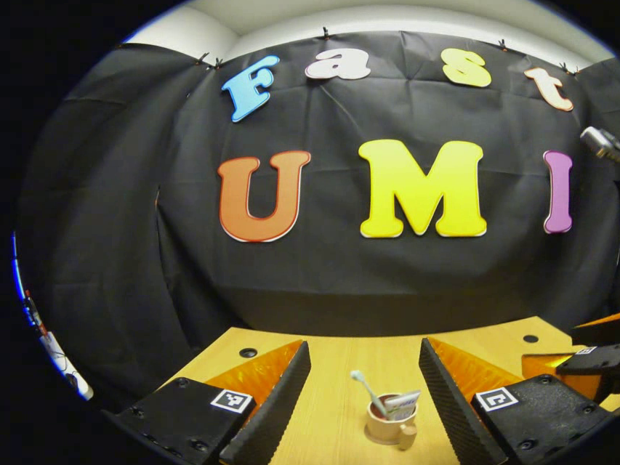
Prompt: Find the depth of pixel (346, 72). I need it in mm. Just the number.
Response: 611

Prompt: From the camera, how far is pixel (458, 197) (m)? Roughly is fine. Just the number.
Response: 0.52

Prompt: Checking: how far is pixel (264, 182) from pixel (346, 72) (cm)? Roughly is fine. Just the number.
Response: 52

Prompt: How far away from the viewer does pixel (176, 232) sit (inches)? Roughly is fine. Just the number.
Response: 27

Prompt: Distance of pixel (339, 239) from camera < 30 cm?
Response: No.

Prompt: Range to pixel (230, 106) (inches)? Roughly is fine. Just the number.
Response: 28

